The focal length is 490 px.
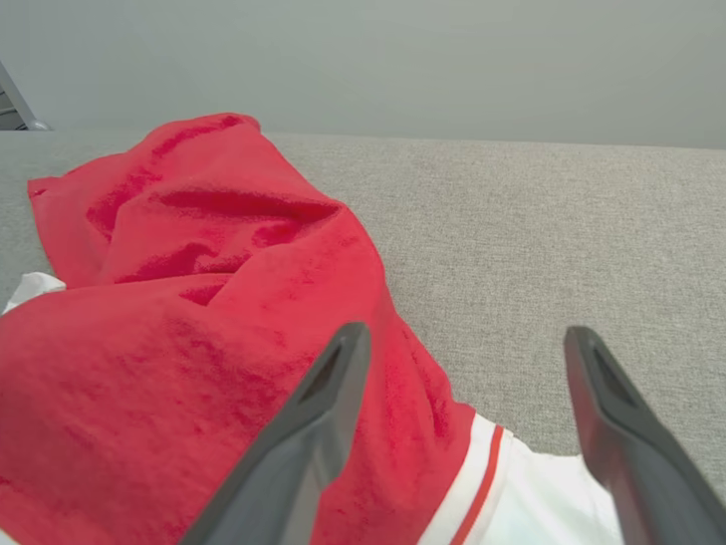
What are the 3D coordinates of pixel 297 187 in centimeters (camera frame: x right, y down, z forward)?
(-3.3, -4.4, 26.4)

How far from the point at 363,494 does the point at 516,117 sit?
541 mm

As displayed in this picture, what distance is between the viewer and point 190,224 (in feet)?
0.907

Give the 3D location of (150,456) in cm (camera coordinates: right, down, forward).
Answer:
(-7.6, 6.7, 18.8)

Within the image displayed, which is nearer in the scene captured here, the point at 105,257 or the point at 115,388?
the point at 115,388

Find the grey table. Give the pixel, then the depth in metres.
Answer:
(709, 253), 0.260 metres

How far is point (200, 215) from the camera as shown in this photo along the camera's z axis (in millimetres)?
278

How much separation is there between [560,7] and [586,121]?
134 millimetres

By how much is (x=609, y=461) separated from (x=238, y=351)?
0.145m

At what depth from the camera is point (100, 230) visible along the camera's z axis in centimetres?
30.7

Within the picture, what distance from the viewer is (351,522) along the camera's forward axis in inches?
6.28

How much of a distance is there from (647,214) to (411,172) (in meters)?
0.168

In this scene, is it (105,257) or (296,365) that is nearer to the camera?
(296,365)

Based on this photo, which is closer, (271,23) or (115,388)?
(115,388)

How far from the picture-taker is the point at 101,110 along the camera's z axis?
78.5 centimetres

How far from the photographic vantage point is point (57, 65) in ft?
2.460

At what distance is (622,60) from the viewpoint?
50.9 cm

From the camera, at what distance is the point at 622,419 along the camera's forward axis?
73 mm
